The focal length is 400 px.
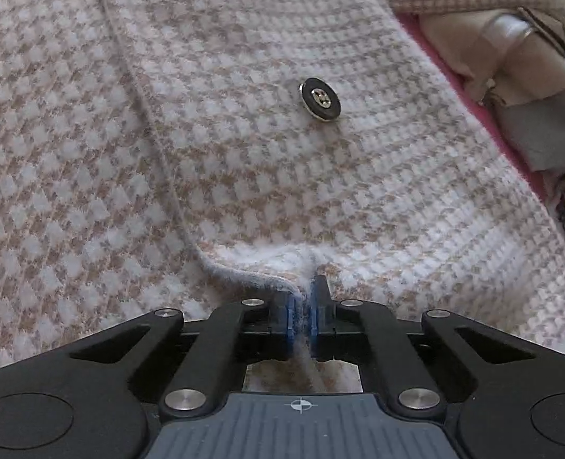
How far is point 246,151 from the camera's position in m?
0.168

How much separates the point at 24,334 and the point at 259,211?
104 mm

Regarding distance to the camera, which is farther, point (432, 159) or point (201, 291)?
point (432, 159)

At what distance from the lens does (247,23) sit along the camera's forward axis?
19.5 cm

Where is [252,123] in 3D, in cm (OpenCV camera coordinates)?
(-1.4, -4.7, 17.4)

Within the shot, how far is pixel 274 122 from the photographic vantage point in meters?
0.180

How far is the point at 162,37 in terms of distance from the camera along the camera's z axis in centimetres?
16.8

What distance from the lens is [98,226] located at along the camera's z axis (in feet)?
0.443

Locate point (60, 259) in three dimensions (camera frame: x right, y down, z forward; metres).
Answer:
(-0.078, 0.012, 0.124)

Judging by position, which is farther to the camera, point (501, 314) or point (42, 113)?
point (501, 314)

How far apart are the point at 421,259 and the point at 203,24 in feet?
0.545

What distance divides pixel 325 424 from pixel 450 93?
274 mm

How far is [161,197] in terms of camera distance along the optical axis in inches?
5.94

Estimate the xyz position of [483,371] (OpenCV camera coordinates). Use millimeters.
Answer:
(39, 29, 67)

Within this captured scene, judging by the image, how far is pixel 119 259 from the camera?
0.136m

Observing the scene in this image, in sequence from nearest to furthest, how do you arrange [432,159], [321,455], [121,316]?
1. [321,455]
2. [121,316]
3. [432,159]

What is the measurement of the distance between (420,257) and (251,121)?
110 millimetres

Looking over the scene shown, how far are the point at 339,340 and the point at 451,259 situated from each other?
13.0 cm

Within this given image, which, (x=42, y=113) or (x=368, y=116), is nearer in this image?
(x=42, y=113)

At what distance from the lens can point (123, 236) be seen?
139 millimetres

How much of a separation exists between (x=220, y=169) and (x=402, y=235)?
0.102m

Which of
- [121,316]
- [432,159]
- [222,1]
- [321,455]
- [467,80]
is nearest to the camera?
[321,455]

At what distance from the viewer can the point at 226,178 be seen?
16.0cm
